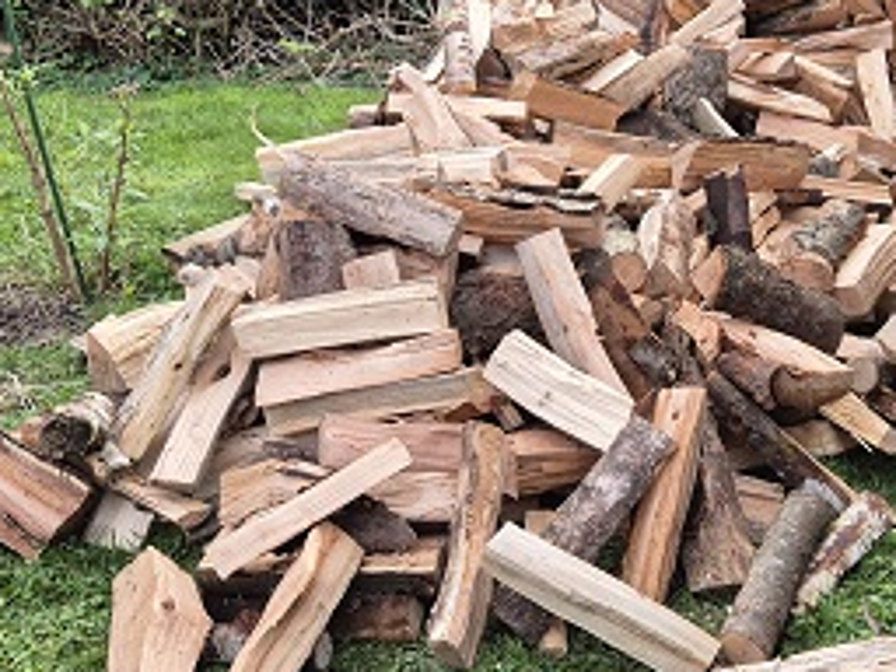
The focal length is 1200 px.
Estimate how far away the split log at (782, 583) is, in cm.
249.6
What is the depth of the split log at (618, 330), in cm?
298.8
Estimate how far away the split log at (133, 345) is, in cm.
314.0
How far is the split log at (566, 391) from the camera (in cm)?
275.6
